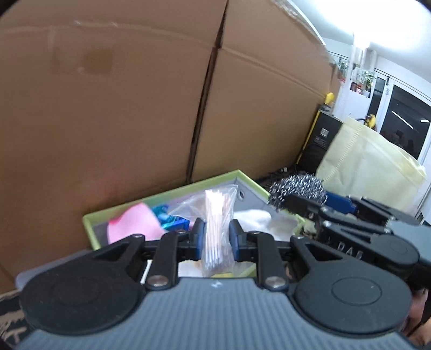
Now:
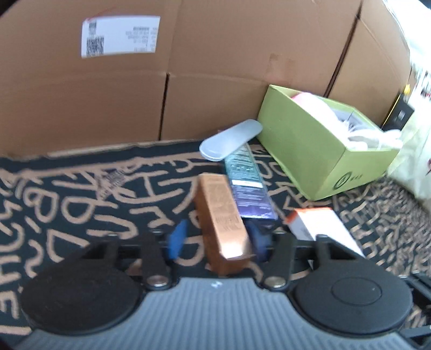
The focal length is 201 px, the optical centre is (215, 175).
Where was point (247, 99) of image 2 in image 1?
[68, 237]
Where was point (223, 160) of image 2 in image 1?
hidden
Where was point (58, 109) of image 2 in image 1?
out of view
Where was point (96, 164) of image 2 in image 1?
out of view
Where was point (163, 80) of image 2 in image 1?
out of view
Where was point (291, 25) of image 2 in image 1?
[72, 136]
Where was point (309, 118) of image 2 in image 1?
hidden
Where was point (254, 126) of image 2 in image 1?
hidden
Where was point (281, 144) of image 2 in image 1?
hidden
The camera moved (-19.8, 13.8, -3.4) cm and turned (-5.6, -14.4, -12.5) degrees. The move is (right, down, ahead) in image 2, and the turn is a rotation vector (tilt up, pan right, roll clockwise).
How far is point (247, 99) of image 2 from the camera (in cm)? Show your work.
In image 1: (68, 237)
Lens distortion: too large to triangulate
Estimated depth: about 28.8 cm
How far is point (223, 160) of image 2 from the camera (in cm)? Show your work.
In image 1: hidden, so can't triangulate
Estimated depth: about 22.4 cm
